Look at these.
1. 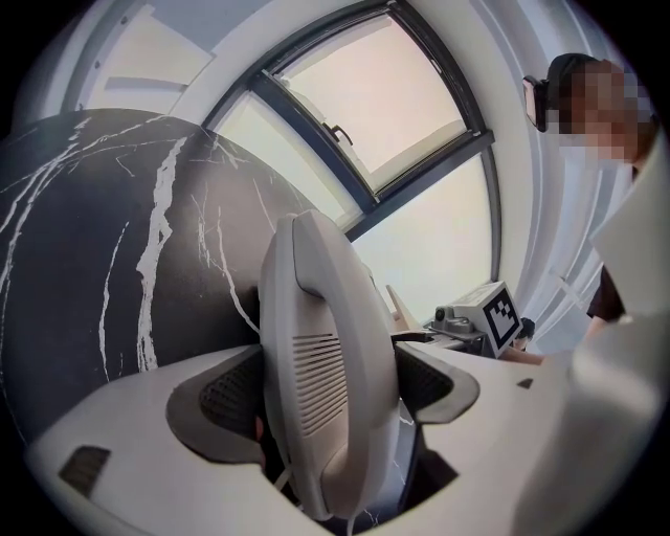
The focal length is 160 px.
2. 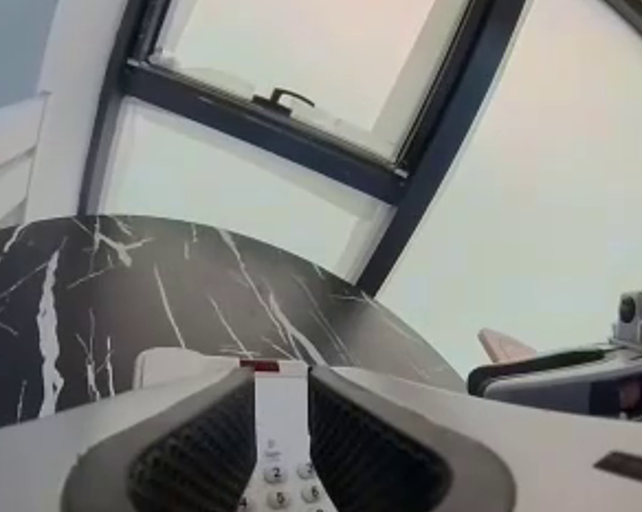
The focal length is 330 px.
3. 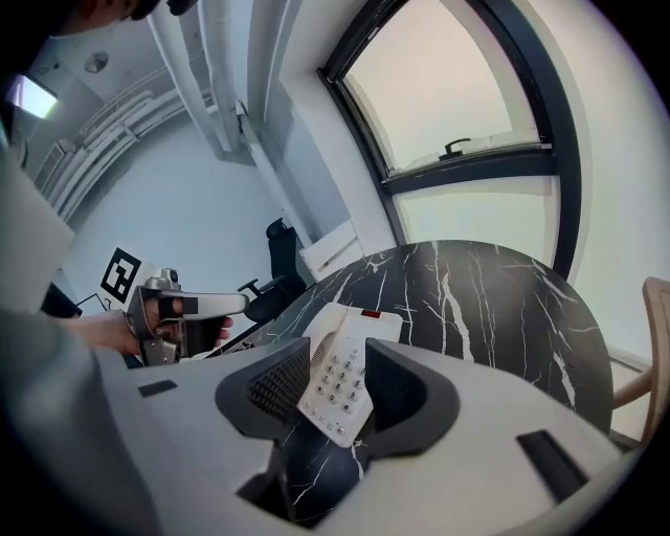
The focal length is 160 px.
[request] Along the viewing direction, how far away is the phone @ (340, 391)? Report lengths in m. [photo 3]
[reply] 0.182
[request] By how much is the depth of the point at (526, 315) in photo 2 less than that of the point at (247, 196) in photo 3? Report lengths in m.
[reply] 0.326
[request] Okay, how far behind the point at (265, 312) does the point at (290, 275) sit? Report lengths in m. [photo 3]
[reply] 0.197
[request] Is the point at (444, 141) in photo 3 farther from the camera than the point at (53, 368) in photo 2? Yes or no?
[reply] yes
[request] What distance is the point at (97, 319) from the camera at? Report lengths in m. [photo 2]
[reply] 0.301
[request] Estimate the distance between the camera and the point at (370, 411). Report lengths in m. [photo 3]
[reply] 0.152
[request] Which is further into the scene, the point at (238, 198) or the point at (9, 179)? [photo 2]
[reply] point at (238, 198)
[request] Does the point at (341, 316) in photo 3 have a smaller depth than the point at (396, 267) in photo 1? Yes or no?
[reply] yes
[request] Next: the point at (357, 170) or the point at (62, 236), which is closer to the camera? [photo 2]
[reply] point at (62, 236)
